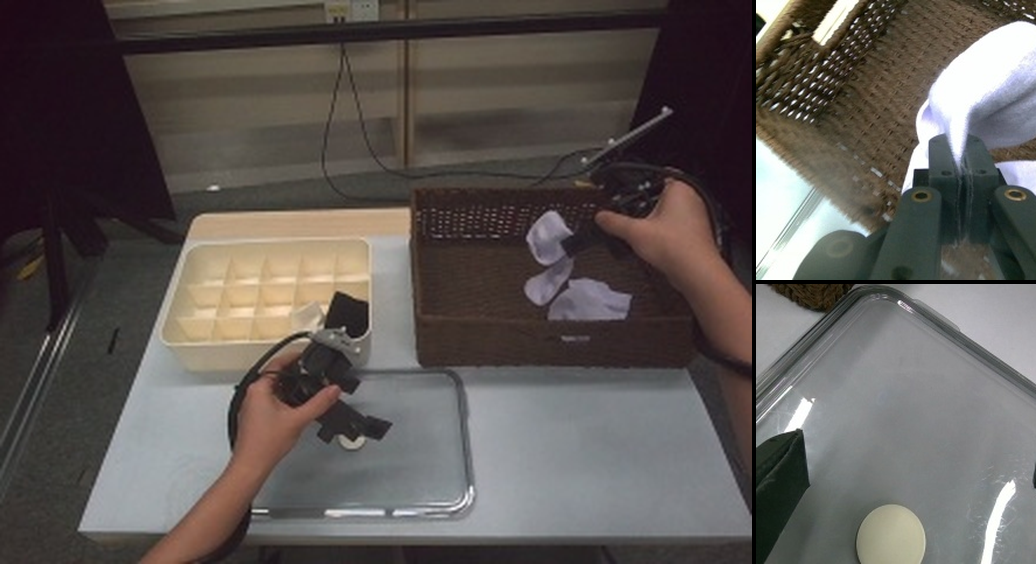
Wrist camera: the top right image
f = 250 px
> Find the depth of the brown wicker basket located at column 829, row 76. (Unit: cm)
Roughly 29.1 cm.
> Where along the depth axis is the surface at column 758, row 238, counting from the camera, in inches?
Roughly 12.7 in.
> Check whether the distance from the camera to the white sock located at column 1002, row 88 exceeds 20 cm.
No.
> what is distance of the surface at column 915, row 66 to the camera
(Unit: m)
Roughly 0.306 m.
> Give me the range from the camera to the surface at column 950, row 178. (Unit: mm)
Roughly 76 mm.
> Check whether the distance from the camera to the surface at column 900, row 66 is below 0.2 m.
No.
